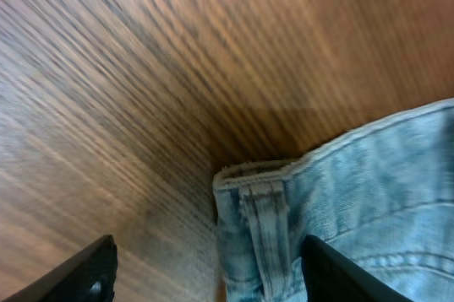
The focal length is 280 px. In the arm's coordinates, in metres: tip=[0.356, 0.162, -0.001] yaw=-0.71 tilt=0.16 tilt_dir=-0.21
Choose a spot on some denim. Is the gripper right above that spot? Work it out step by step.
Denim: at (379, 193)
Spot straight below the gripper: (205, 226)
Offset right in the image ≈ 0.068 m
Offset up in the image ≈ 0.013 m
Image right, in the arm's axes = (cos(yaw), sin(yaw)) = (cos(-0.71), sin(-0.71)) = (0.758, -0.652)
Image up, in the arm's axes = (-sin(yaw), cos(yaw)) = (0.652, 0.758)
Move = offset right * image right + offset up * image up = 0.068 * (0.758, -0.652) + 0.013 * (0.652, 0.758) = (0.060, -0.034) m
Goal = tip + move = (0.356, 0.162) + (0.060, -0.034) = (0.416, 0.128) m
Length of the move = sqrt(0.060^2 + (-0.034)^2) = 0.069 m
Lined up (within 0.02 m)? 0.069 >= 0.02, so no
